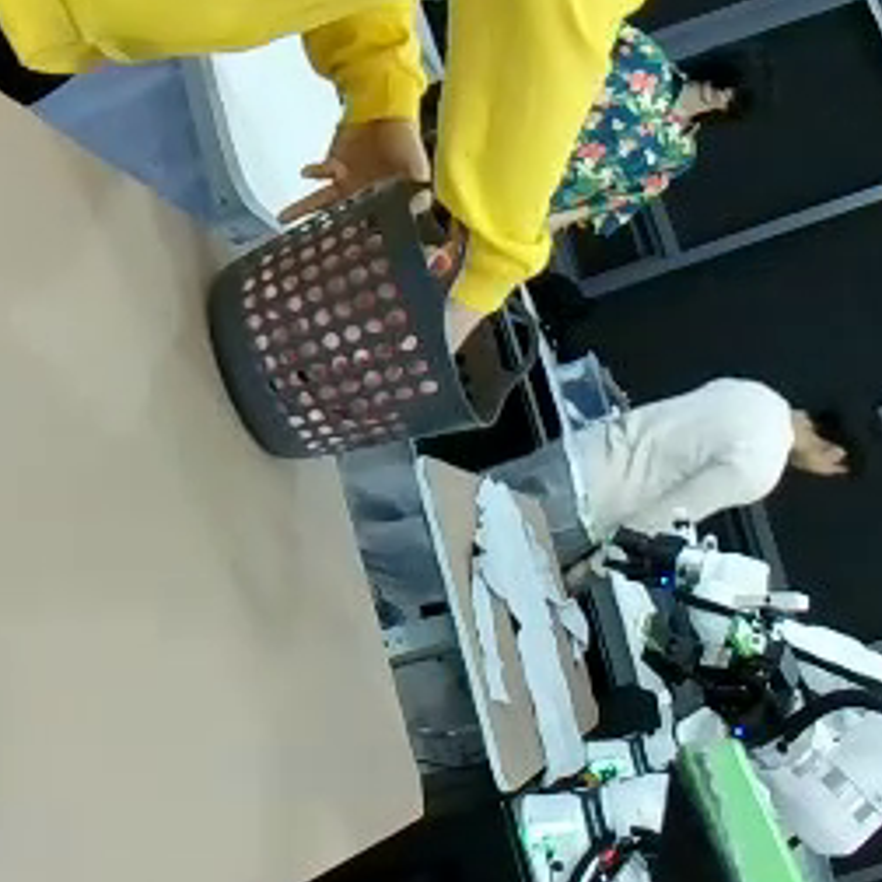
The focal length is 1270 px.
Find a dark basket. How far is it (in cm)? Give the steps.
Location: (330, 337)
Edge pixels: (303, 226), (414, 437)
Span in the image = √((414 - 303)² + (437 - 226)²) = 238 px
Physical span ≈ 20.6 cm
Depth = focal length · physical span / span in the image = 1270 · 20.6 / 238 = 109.9 cm
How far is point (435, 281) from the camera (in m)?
1.007
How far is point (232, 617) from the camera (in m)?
0.955
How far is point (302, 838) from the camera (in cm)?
94.4
